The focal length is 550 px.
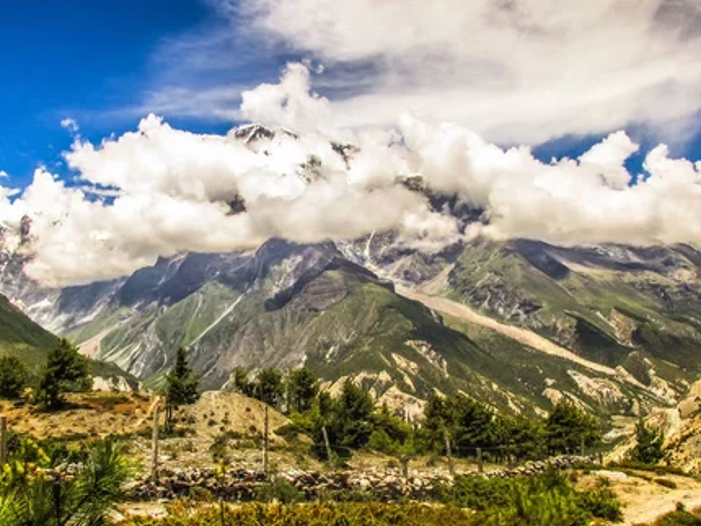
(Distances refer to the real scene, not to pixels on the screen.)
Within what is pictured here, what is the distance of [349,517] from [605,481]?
1627 centimetres

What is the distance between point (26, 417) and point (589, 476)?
45.9m

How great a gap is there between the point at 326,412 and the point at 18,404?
32894 millimetres

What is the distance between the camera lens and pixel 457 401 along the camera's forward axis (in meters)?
70.9

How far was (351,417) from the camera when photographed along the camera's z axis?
61595mm

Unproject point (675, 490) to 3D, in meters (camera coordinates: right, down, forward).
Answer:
(13.80, 9.80, 25.09)

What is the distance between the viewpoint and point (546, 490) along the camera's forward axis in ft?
74.0

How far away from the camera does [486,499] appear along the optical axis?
78.0 feet

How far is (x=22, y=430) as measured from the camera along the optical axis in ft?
144

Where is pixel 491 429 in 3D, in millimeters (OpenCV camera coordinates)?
(16461, 19786, 67463)

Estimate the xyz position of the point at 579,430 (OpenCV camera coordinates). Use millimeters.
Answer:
(27772, 20664, 70753)

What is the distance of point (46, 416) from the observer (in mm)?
49291

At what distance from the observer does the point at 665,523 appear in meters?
18.3

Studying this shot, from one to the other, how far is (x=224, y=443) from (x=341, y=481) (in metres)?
22.1

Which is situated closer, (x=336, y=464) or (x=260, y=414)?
(x=336, y=464)

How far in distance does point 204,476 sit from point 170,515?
28.5 feet

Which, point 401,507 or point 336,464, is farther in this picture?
point 336,464

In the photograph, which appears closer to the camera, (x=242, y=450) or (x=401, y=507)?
(x=401, y=507)

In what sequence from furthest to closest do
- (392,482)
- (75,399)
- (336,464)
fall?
(75,399) > (336,464) > (392,482)

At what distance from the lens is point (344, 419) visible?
192 feet

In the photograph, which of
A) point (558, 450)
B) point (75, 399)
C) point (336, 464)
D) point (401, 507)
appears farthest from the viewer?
point (558, 450)

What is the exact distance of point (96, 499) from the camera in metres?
4.05

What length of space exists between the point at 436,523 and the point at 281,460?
26.8 metres
